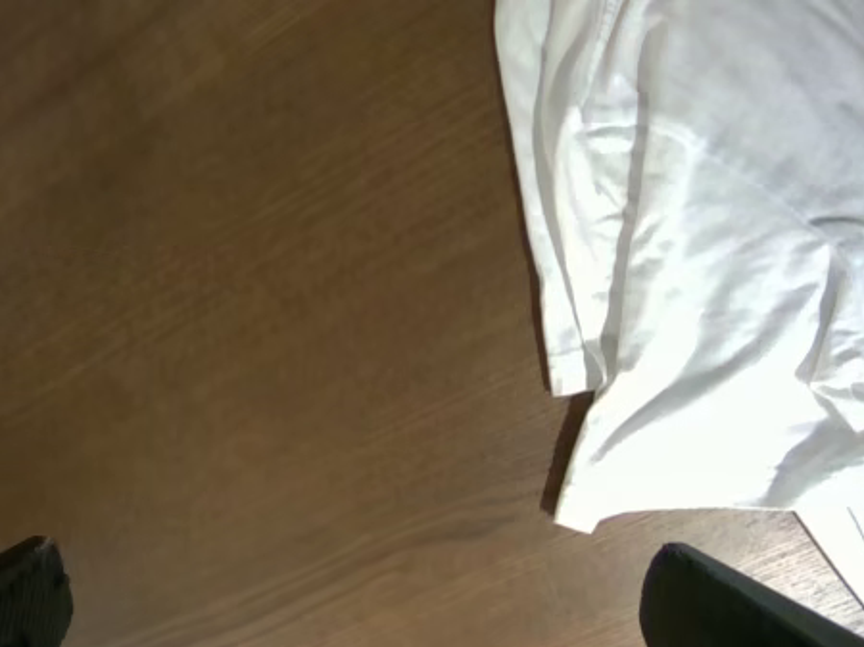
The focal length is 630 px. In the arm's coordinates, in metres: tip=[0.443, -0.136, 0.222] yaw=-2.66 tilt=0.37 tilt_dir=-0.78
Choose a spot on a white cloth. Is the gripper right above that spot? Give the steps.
White cloth: at (742, 133)
Going straight down, the gripper lands at: (410, 375)
Offset right in the picture ≈ 0.152 m
Offset up in the picture ≈ 0.117 m
Picture right, in the arm's axes = (cos(yaw), sin(yaw)) = (cos(-2.66), sin(-2.66)) = (-0.886, -0.463)
Picture up, in the arm's axes = (-sin(yaw), cos(yaw)) = (0.463, -0.886)
Move = offset right × picture right + offset up × picture up = 0.152 × (-0.886, -0.463) + 0.117 × (0.463, -0.886) = (-0.081, -0.174) m
New position = tip + move = (0.443, -0.136) + (-0.081, -0.174) = (0.362, -0.310) m
Length of the move = √((-0.081)² + (-0.174)²) = 0.192 m
Lined up (within 0.02 m)? 0.192 ≥ 0.02, so no
